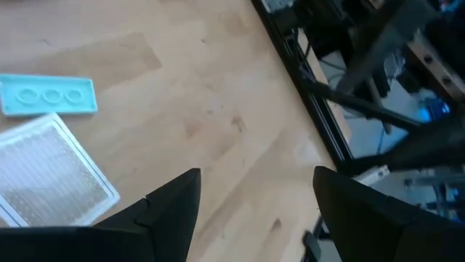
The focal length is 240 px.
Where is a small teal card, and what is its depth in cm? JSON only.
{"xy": [48, 96], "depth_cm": 19.7}
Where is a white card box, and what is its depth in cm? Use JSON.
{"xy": [50, 171], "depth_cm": 18.0}
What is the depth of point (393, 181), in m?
3.533
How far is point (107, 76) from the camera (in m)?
0.245
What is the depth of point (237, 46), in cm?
41.2
